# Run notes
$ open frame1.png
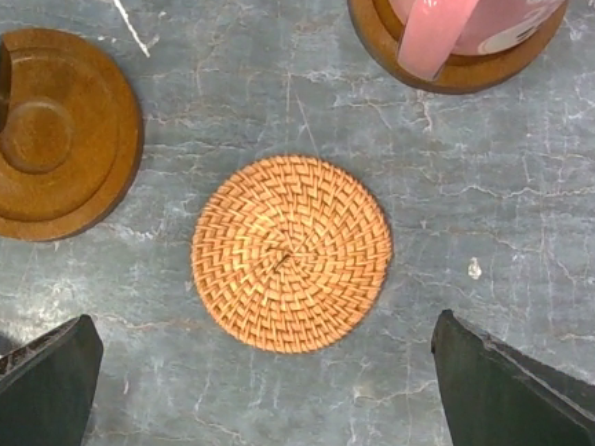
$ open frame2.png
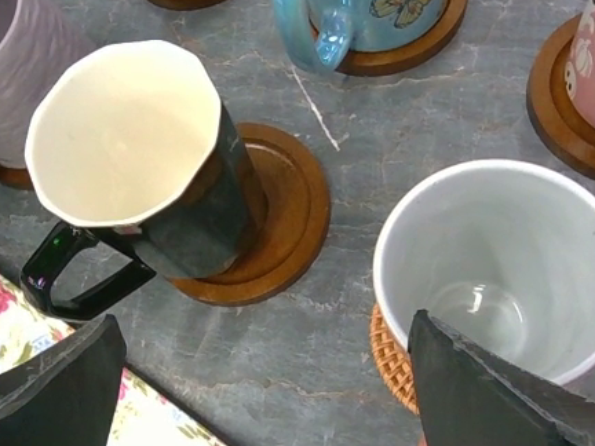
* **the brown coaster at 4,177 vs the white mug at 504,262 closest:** The white mug.
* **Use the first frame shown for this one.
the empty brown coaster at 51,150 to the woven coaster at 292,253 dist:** 13.5 centimeters.
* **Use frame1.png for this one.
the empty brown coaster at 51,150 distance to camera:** 30.4 centimeters.
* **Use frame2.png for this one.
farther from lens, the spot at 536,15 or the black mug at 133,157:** The spot at 536,15.
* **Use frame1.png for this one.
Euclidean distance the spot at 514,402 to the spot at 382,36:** 23.8 centimeters.
